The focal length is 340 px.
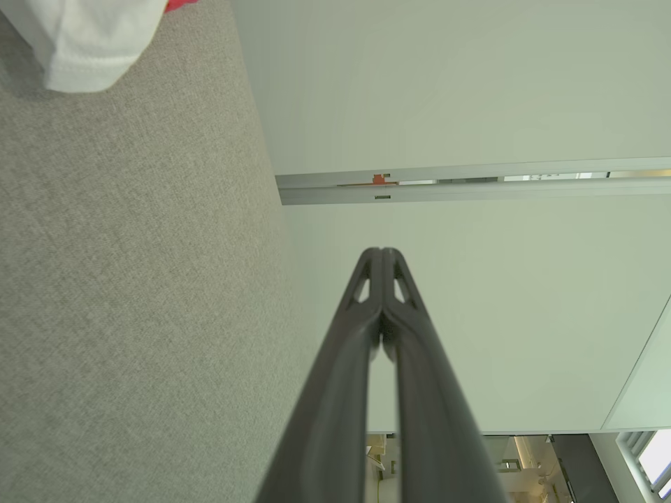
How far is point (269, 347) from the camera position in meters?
0.380

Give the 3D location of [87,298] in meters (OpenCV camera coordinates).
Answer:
(-0.118, 0.022, 0.172)

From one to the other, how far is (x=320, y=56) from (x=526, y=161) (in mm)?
458

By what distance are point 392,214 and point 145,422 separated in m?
0.645

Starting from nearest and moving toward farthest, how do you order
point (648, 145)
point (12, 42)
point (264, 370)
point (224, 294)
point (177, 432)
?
point (12, 42)
point (177, 432)
point (224, 294)
point (264, 370)
point (648, 145)

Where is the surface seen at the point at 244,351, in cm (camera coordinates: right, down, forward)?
(-8.1, 9.1, 32.2)

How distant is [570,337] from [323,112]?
89.0cm

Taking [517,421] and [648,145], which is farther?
[517,421]

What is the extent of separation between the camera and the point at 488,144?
0.653m

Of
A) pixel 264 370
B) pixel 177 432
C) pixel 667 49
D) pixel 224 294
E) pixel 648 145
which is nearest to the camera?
pixel 177 432

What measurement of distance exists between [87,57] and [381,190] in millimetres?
646

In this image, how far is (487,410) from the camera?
1132mm

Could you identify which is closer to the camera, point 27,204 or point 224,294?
point 27,204

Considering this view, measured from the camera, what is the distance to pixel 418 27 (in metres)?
0.564

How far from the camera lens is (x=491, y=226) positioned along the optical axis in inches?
29.69

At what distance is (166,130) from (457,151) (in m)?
0.587

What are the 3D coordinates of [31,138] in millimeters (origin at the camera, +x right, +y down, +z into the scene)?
(-126, -47, 147)

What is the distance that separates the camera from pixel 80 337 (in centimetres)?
16.9

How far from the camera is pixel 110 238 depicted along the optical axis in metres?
0.185

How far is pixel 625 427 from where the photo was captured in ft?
3.464

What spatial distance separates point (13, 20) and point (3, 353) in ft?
0.428

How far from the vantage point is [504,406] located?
111.3cm

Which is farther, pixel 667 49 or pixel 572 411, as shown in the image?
pixel 572 411
